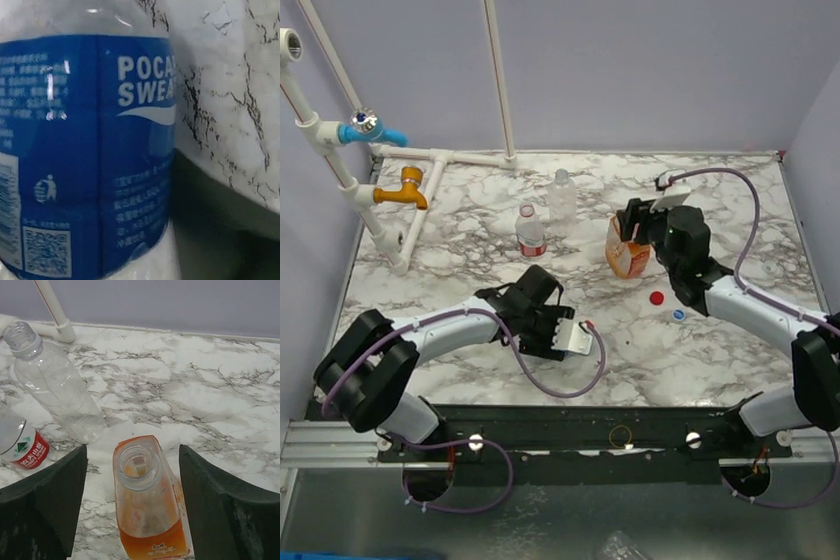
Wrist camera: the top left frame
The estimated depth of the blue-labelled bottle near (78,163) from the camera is 3.8 inches.
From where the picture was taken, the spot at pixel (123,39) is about 3.8 inches away.
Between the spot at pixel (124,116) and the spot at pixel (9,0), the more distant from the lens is the spot at pixel (9,0).
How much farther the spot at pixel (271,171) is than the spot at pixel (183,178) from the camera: 1.5 inches.
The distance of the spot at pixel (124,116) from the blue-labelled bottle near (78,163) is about 0.7 inches.
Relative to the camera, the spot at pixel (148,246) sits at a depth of 4.6 inches.
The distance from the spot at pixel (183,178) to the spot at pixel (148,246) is 0.9 inches.
